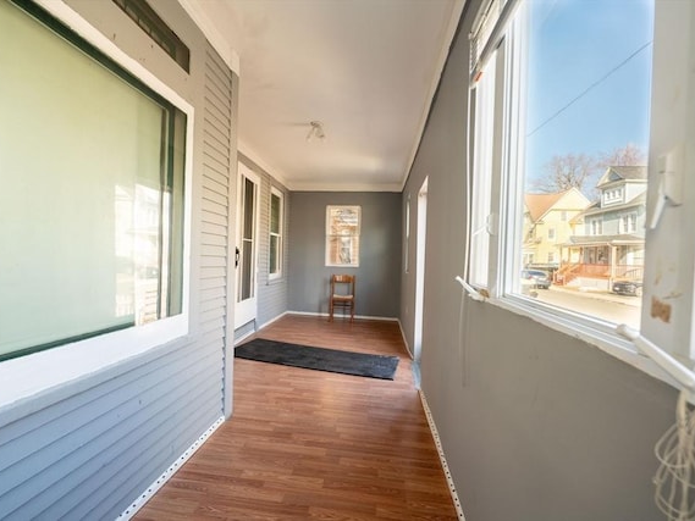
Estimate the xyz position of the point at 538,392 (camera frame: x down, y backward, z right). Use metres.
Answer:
(0.34, -0.81, 0.49)

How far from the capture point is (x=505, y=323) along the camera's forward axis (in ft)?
3.41

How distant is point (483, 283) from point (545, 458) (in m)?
0.71

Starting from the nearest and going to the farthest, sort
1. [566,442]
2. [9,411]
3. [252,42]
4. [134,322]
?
1. [566,442]
2. [9,411]
3. [134,322]
4. [252,42]

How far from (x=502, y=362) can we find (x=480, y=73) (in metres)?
1.11

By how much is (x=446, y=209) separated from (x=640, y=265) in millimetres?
1407

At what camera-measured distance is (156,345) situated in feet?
4.70

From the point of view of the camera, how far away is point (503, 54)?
1157mm

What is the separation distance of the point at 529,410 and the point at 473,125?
45.8 inches

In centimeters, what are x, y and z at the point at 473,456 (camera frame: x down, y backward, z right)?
(81, -129, 51)

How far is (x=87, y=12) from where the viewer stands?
3.39 ft

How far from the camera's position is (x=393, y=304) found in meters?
5.90

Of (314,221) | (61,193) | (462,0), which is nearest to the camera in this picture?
(61,193)

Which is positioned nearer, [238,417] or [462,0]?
[462,0]

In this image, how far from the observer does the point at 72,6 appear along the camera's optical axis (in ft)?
3.23

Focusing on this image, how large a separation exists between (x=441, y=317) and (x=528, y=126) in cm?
120

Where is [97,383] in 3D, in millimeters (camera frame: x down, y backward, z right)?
(462, -1101, -940)

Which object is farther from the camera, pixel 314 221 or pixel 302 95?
pixel 314 221

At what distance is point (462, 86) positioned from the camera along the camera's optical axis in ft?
5.25

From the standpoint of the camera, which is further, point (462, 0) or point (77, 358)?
point (462, 0)

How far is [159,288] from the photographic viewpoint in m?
1.48

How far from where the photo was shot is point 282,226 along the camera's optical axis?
5654 mm

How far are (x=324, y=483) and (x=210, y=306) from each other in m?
1.19
